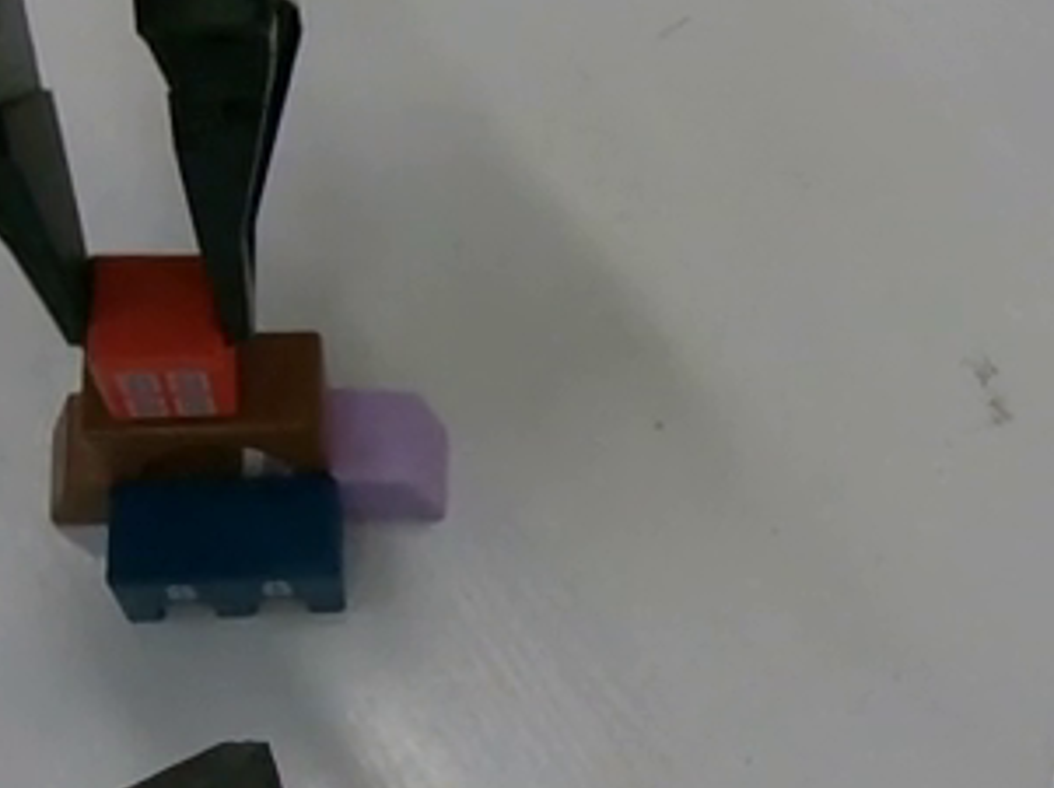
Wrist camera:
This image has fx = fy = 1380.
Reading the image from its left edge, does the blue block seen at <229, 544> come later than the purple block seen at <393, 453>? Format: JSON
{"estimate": "no"}
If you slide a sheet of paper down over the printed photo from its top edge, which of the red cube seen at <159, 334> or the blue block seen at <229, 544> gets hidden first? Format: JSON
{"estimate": "the red cube"}
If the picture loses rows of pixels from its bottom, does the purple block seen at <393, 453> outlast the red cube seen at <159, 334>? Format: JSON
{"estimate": "no"}
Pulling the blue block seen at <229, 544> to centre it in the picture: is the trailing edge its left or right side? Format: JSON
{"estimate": "left"}
